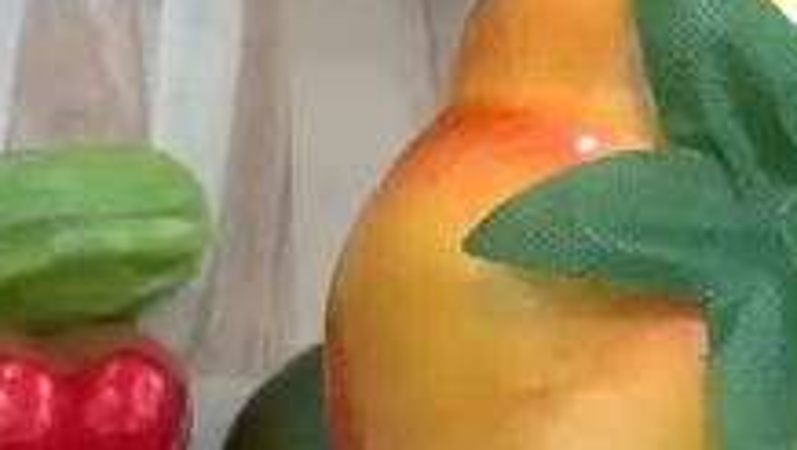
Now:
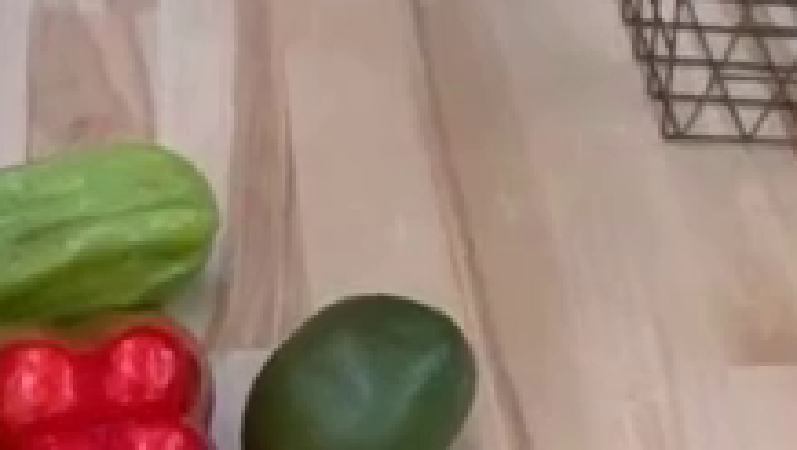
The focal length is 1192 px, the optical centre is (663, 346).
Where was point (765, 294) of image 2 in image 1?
hidden
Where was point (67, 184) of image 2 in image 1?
[53, 181]
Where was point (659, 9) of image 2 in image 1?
hidden
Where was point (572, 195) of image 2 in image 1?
hidden
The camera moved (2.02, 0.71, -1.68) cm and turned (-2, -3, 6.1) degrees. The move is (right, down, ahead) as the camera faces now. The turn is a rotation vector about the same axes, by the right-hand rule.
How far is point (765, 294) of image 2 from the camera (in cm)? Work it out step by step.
Same point in image 1: hidden, so can't triangulate
Estimated depth ≈ 42.9 cm
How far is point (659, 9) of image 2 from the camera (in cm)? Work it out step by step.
Same point in image 1: hidden, so can't triangulate
Estimated depth ≈ 53.1 cm
